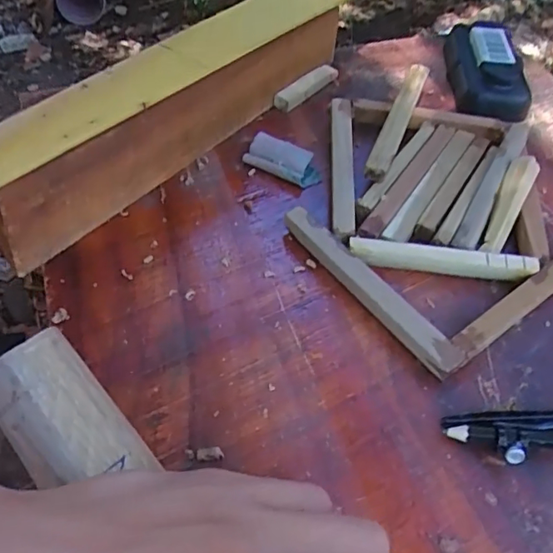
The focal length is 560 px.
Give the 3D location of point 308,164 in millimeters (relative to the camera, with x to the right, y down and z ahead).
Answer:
(20, -71, 355)

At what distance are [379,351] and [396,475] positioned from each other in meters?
0.062

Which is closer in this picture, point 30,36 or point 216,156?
point 216,156

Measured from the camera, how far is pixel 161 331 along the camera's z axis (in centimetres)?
27.9

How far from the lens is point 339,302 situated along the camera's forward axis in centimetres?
29.4

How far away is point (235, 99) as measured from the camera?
1.218ft

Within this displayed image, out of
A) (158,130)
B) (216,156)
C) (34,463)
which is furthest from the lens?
(216,156)

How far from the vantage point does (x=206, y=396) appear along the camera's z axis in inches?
10.03

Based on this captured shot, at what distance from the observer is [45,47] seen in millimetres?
2182

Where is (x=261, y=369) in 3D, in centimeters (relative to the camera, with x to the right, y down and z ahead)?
(-0.7, 4.4, 26.6)

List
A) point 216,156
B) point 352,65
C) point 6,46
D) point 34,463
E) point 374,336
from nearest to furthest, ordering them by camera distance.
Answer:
point 34,463, point 374,336, point 216,156, point 352,65, point 6,46

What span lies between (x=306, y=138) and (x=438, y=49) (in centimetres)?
18.6

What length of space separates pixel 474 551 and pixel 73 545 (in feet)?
0.491

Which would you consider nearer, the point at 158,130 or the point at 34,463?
the point at 34,463

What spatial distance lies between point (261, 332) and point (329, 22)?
0.838 feet

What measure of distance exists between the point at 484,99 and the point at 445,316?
8.07 inches

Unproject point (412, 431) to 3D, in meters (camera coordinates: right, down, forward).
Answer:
(0.061, 0.069, 0.251)

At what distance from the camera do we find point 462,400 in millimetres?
262

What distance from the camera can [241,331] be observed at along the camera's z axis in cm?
28.1

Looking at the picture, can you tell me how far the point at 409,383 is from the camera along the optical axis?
0.266 metres

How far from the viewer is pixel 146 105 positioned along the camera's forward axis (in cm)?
29.6

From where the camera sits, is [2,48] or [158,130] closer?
[158,130]

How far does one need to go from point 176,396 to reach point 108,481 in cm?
6.3
